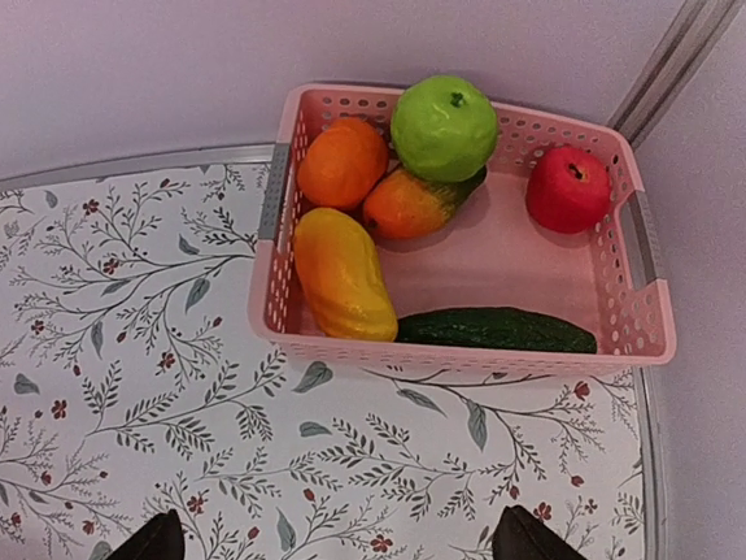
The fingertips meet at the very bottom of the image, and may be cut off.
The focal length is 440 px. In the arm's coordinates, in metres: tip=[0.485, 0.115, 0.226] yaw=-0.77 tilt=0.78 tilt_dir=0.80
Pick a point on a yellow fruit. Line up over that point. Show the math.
Yellow fruit: pixel (335, 252)
Going straight down, the gripper lands at: (337, 486)
Error right in the picture ≈ 0.002 m
Error up in the picture ≈ 0.153 m
Picture right, in the arm's axes = (cos(yaw), sin(yaw)) = (cos(-0.77), sin(-0.77)) = (0.718, -0.696)
Picture up, in the arm's axes = (-sin(yaw), cos(yaw)) = (0.696, 0.718)
Move = error right × picture right + error up × picture up = 0.002 × (0.718, -0.696) + 0.153 × (0.696, 0.718) = (0.108, 0.108) m
New position = tip + move = (0.485, 0.115) + (0.108, 0.108) = (0.593, 0.223) m
Distance to move = √(0.108² + 0.108²) = 0.153 m
Lined up before moving (within 0.02 m)? 0.153 ≥ 0.02, so no
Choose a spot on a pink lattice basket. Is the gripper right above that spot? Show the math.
Pink lattice basket: pixel (597, 280)
Going straight down, the gripper lands at: (337, 486)
Error right in the picture ≈ 0.235 m
Error up in the picture ≈ 0.154 m
Picture right, in the arm's axes = (cos(yaw), sin(yaw)) = (cos(-0.77), sin(-0.77)) = (0.718, -0.696)
Picture up, in the arm's axes = (-sin(yaw), cos(yaw)) = (0.696, 0.718)
Move = error right × picture right + error up × picture up = 0.235 × (0.718, -0.696) + 0.154 × (0.696, 0.718) = (0.276, -0.053) m
New position = tip + move = (0.485, 0.115) + (0.276, -0.053) = (0.761, 0.062) m
Distance to move = √(0.276² + (-0.053)²) = 0.281 m
Lined up (within 0.02 m)? 0.281 ≥ 0.02, so no
